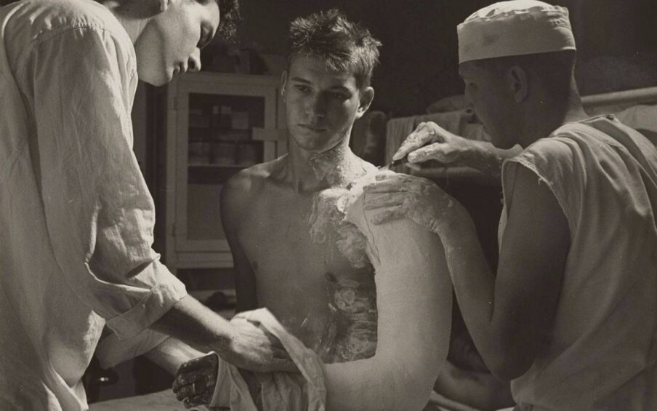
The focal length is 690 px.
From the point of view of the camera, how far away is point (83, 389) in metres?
1.15

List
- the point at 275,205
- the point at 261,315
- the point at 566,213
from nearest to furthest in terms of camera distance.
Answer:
1. the point at 566,213
2. the point at 261,315
3. the point at 275,205

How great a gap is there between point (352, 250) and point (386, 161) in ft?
0.67

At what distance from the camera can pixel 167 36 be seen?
1.14 meters

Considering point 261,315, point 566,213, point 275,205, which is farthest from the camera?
point 275,205

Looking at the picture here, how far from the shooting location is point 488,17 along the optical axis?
108 cm

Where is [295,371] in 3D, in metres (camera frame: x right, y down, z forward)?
(-0.06, 0.28, 1.17)

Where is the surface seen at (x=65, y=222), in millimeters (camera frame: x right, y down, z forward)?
(-350, 23, 919)

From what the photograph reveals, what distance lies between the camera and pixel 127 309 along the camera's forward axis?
0.93 metres

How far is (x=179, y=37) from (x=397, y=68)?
0.44 metres

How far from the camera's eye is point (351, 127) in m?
1.37

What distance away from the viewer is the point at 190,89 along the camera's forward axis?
1.35 m

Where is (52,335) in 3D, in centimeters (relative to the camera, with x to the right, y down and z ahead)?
(-40, 19, 102)

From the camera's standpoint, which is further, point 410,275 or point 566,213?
point 410,275

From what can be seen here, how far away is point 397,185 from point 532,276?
0.32 meters

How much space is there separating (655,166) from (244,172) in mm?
746

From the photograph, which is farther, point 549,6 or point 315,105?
point 315,105

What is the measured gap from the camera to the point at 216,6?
121 cm

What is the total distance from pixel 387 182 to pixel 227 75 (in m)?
0.39

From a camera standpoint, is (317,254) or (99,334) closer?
(99,334)

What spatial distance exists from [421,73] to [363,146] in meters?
0.19

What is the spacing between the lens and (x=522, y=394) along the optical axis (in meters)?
1.07

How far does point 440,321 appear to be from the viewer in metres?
1.22
